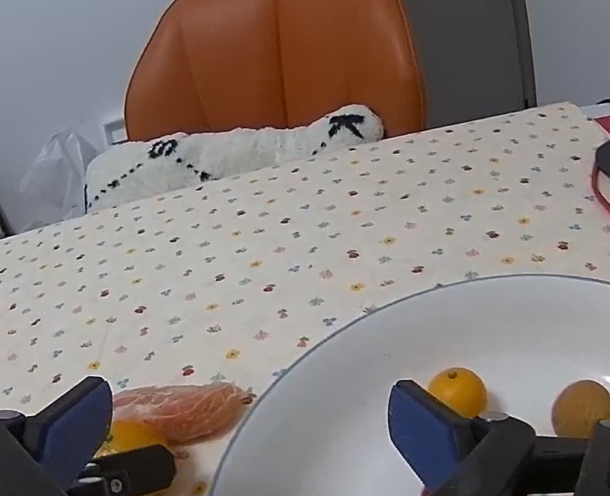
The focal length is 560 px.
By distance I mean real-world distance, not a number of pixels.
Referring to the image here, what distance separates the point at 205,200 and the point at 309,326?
8.38 inches

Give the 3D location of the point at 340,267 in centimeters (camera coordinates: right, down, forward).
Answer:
(2.2, 1.2, 34.3)

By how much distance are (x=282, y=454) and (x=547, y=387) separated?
0.369ft

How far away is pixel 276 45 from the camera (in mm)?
784

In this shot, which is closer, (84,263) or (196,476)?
(196,476)

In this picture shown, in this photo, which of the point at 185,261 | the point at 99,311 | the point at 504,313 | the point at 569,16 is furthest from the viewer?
the point at 569,16

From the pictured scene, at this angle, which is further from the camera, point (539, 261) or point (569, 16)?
point (569, 16)

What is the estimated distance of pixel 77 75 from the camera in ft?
5.31

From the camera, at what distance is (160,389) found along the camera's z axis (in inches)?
10.58

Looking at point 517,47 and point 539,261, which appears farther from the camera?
point 517,47

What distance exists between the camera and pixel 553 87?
60.17 inches

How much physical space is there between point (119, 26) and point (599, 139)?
1.51 m

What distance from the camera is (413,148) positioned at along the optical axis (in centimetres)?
47.2

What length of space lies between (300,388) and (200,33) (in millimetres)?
714

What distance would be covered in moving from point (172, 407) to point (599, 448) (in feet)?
0.66

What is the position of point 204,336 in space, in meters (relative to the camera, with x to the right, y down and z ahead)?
(-0.057, 0.051, 0.316)

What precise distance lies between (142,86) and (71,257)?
455 mm

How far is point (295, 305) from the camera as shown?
0.32 m

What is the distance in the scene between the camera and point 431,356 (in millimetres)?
234

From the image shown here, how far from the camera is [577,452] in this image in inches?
3.31

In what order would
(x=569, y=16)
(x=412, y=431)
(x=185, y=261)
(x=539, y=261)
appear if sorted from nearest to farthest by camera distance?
(x=412, y=431) → (x=539, y=261) → (x=185, y=261) → (x=569, y=16)

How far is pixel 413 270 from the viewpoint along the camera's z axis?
325 mm

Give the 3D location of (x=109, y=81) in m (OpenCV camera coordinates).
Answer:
(-0.605, -0.528, 1.636)
